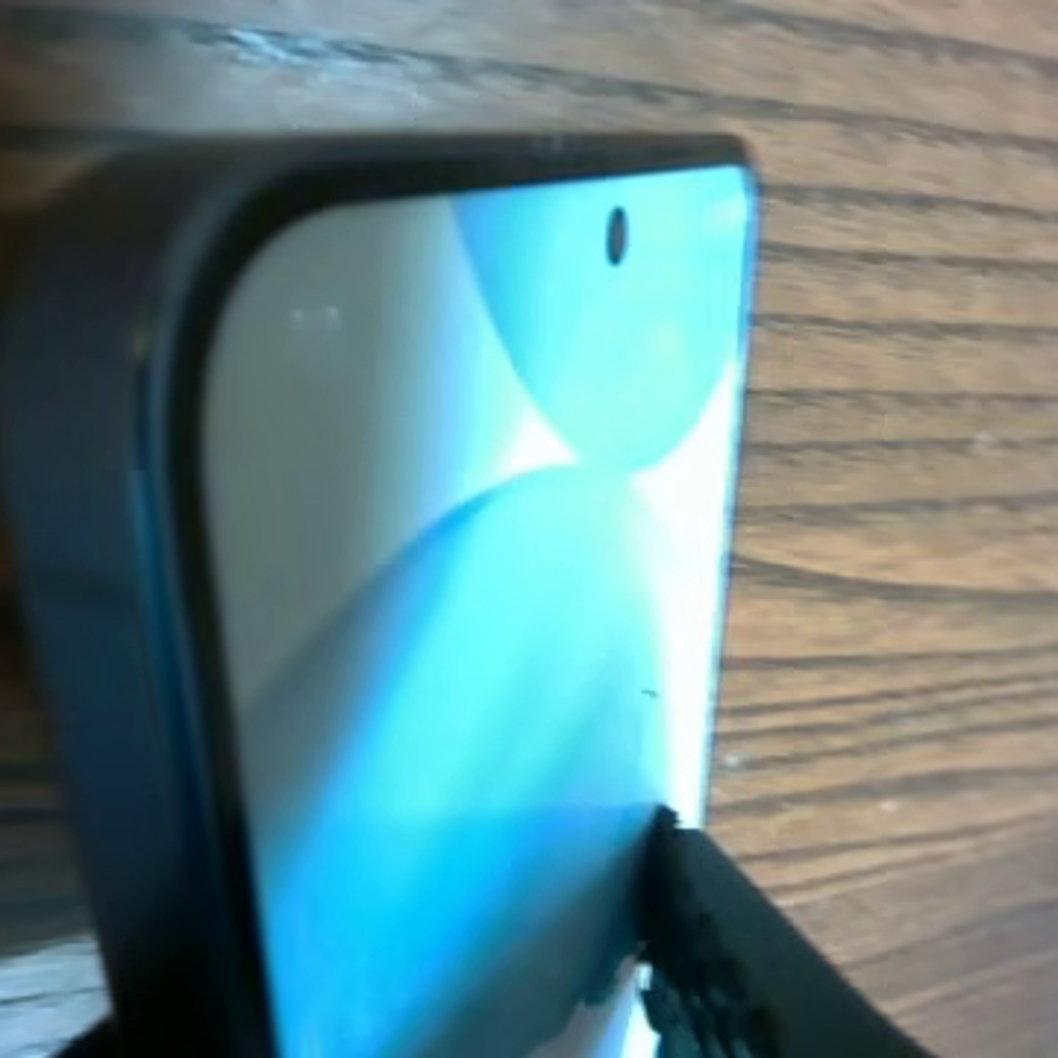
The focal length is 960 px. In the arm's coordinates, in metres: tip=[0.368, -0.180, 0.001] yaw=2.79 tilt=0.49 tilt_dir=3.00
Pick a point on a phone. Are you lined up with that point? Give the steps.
Phone: pixel (371, 362)
Spot straight below the gripper: (504, 868)
Gap right in the picture ≈ -0.015 m
Gap up in the picture ≈ 0.053 m
Picture right, in the arm's axes = (cos(yaw), sin(yaw)) = (cos(2.79), sin(2.79)) = (-0.939, 0.344)
Picture up, in the arm's axes = (-sin(yaw), cos(yaw)) = (-0.344, -0.939)
Move = gap right × picture right + gap up × picture up = -0.015 × (-0.939, 0.344) + 0.053 × (-0.344, -0.939) = (-0.004, -0.055) m
Goal = tip + move = (0.368, -0.180) + (-0.004, -0.055) = (0.364, -0.235) m
Distance to move = √((-0.004)² + (-0.055)²) = 0.055 m
Lined up (within 0.02 m)? 0.055 ≥ 0.02, so no
